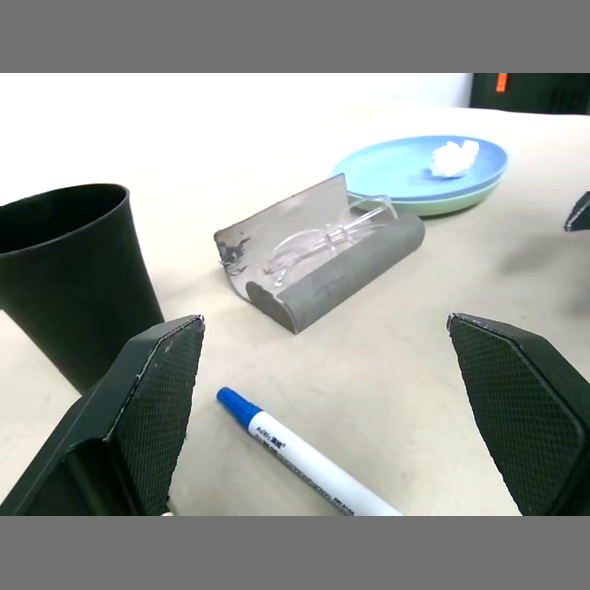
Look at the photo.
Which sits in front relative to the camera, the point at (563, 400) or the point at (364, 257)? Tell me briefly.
I'd say the point at (563, 400).
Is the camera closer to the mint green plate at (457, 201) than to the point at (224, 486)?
no
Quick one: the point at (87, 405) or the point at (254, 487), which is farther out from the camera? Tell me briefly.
The point at (254, 487).
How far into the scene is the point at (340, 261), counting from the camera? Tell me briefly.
28.1 cm or so.
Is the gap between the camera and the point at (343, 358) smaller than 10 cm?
no
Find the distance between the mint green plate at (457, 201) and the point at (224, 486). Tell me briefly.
Close to 31.5 cm.
